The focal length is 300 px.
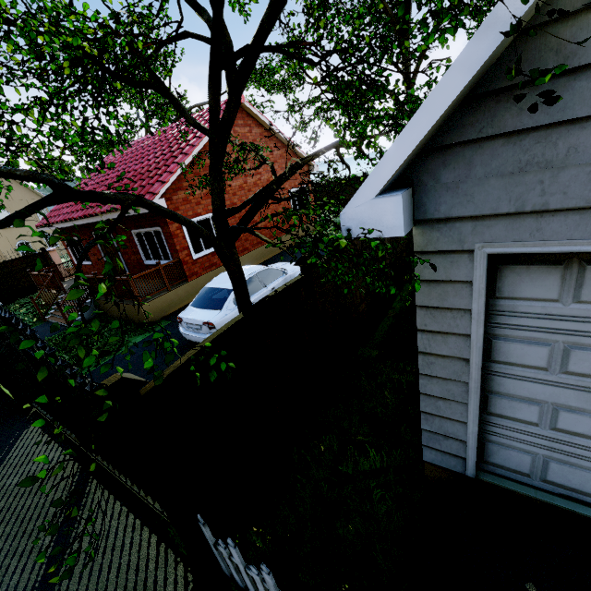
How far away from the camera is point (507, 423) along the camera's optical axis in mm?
2799

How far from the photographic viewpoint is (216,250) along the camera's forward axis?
12.1 feet

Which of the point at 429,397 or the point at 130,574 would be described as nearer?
the point at 429,397

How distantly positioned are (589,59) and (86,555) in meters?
6.54

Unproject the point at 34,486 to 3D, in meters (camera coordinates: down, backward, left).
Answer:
(3.15, -4.89, 4.31)

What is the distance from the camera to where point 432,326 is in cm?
264

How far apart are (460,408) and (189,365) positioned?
2.64 metres

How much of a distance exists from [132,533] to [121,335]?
391cm

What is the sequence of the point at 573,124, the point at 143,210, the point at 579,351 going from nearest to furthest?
the point at 573,124
the point at 579,351
the point at 143,210

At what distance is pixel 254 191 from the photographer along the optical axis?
1362cm

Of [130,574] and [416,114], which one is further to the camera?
[130,574]

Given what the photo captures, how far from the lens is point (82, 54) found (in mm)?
2838

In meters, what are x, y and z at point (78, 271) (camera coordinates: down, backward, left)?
(-0.16, -2.00, 1.47)

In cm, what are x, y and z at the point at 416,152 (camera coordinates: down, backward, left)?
(-100, -207, -84)

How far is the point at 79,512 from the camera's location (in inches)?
169

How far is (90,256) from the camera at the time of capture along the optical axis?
48.3 feet

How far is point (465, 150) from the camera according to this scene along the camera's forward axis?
2002 mm

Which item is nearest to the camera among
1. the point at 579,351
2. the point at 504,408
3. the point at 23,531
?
the point at 579,351

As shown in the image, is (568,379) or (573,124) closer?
(573,124)

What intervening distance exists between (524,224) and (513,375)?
1.36 metres

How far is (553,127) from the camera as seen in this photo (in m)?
1.74

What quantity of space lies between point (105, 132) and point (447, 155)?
142 inches

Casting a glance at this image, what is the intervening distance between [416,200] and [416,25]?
1.95 metres
